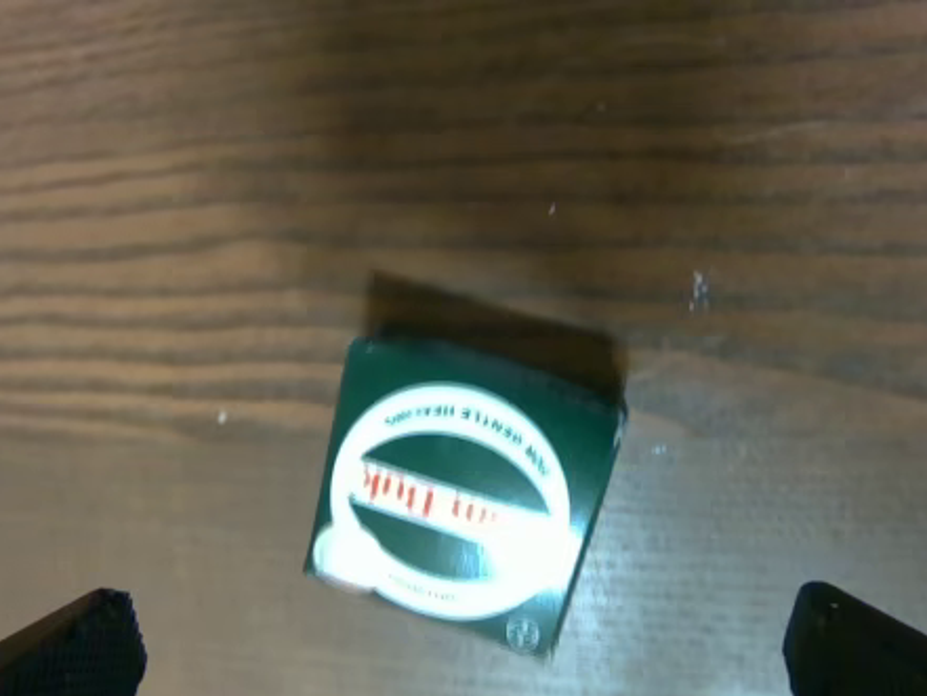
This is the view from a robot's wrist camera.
[request] how far away is the green box near (467, 488) from the camera in this shot
I need it in centimeters. Round it. Number only.
[reply] 15
[request] How broad is the green box near (467, 488), in centimeters? Round it. Number only.
[reply] 6
